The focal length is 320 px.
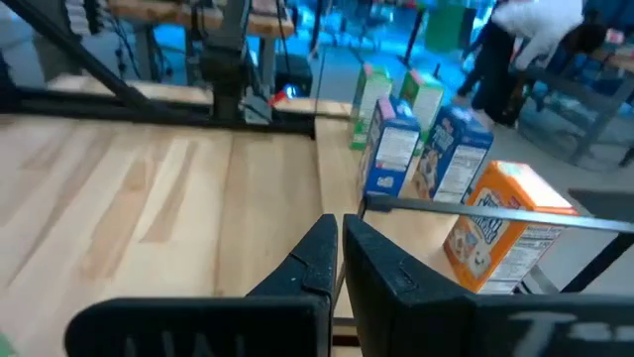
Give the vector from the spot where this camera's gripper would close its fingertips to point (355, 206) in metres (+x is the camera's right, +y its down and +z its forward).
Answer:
(0.040, 0.021, 0.309)

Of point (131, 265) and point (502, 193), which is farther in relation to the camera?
point (131, 265)

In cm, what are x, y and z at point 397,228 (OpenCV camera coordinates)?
(10.0, 6.4, 39.6)

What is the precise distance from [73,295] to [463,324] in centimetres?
38.1

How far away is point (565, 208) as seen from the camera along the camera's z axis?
0.853 feet

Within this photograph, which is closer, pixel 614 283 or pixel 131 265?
pixel 131 265

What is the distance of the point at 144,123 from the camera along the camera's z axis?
58.5 centimetres

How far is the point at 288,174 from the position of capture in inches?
20.84

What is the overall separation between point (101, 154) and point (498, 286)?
1.813 feet

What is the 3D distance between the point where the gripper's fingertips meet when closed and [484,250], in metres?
0.250

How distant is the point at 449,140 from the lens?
0.393m

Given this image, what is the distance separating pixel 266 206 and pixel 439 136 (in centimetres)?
24.9

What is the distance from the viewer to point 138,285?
0.329m

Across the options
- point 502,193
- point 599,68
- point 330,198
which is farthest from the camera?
point 599,68

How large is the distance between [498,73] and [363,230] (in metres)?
3.327

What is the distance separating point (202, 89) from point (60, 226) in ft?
1.405

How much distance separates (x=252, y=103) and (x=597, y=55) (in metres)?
3.110

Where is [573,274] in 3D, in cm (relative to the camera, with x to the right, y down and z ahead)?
(127.1, 48.5, 158.8)

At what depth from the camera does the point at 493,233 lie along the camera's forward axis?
0.295 m

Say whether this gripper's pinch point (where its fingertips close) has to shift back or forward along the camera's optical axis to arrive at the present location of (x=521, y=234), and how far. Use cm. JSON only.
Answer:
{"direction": "forward", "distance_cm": 16.0}

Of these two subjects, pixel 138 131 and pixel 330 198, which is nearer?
pixel 330 198

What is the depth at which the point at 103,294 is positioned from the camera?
31.5 centimetres

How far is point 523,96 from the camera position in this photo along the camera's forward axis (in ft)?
9.433

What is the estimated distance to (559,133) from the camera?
297.0 centimetres

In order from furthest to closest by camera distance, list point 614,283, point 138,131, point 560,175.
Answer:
point 560,175
point 614,283
point 138,131

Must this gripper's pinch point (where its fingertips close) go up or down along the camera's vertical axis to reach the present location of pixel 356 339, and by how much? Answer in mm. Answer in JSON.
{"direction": "down", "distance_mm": 140}

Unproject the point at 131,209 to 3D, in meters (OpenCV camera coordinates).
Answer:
(-0.234, 0.043, 0.410)
